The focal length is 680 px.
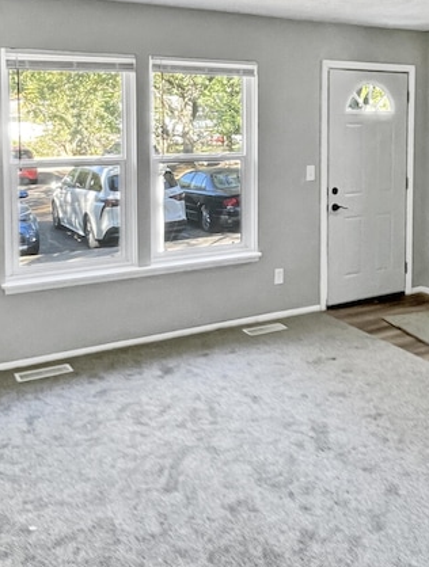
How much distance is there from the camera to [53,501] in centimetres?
292

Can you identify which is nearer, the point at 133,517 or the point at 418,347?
the point at 133,517

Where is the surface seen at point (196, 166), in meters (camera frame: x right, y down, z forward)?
(-0.13, -0.86, 4.93)

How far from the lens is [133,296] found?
4787 mm

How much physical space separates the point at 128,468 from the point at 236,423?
26.6 inches

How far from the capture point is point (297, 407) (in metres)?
3.79

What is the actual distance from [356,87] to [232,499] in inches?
148

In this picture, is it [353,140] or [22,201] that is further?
[353,140]

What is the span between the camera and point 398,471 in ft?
10.1

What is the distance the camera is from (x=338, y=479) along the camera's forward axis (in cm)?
302

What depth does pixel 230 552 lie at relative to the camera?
253 centimetres

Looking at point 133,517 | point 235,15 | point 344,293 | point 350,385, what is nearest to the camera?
point 133,517

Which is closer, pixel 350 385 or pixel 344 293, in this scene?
pixel 350 385

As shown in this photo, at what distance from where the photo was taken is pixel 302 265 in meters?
5.48

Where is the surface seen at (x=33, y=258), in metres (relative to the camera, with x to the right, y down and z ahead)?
(-1.18, -0.17, 4.48)

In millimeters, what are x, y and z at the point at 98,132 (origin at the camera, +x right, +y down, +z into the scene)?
(-769, -1011, 4510)

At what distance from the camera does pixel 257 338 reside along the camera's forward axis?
494 centimetres

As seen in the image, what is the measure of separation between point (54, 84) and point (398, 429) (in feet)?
9.67

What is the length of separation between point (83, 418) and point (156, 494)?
0.89 metres

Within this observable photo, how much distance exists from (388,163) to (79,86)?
2.79 m

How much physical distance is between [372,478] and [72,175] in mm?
2724

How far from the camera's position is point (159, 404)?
3848 mm

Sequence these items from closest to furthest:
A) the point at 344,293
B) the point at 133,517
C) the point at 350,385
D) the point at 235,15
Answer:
the point at 133,517 < the point at 350,385 < the point at 235,15 < the point at 344,293
